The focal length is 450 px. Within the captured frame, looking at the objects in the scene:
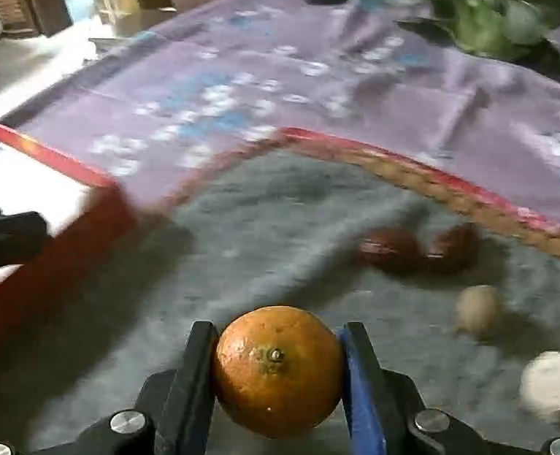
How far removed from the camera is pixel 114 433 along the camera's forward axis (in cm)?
7.4

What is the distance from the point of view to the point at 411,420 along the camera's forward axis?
80 millimetres

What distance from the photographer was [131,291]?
0.718 feet

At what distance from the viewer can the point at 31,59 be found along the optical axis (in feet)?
9.455

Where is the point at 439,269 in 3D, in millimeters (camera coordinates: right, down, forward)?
(74, 19, 199)

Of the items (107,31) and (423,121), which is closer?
(423,121)

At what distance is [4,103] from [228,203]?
2819 millimetres

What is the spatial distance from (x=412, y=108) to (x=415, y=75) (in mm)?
54

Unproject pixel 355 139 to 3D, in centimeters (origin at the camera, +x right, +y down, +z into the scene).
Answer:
(5.0, -5.8, 29.1)

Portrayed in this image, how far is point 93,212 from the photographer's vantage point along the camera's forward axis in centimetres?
23.2

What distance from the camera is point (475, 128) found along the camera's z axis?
0.929 ft

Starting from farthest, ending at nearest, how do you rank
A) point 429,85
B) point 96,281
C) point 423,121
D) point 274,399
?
1. point 429,85
2. point 423,121
3. point 96,281
4. point 274,399

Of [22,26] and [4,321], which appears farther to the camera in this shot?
[22,26]

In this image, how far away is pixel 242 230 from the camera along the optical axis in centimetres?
24.0

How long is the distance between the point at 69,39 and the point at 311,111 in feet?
11.407

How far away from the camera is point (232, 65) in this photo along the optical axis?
15.82 inches

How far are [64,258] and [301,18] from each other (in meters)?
0.380

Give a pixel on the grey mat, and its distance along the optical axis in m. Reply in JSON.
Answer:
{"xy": [266, 215], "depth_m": 0.245}

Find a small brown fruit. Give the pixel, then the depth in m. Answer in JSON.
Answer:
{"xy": [480, 308], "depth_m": 0.168}
